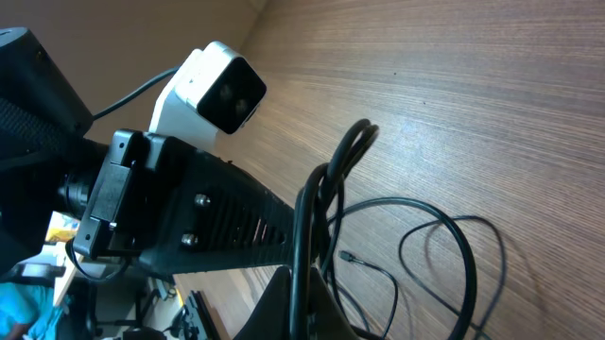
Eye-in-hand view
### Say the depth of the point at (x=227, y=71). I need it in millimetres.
175 millimetres

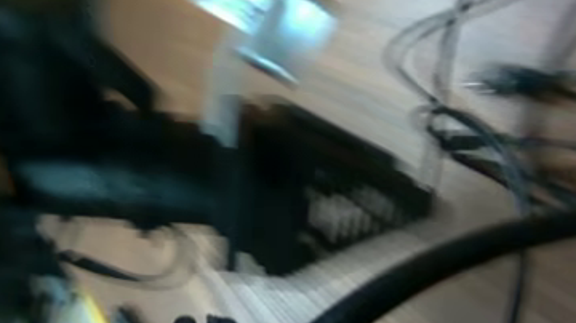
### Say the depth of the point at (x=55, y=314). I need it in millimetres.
2301 millimetres

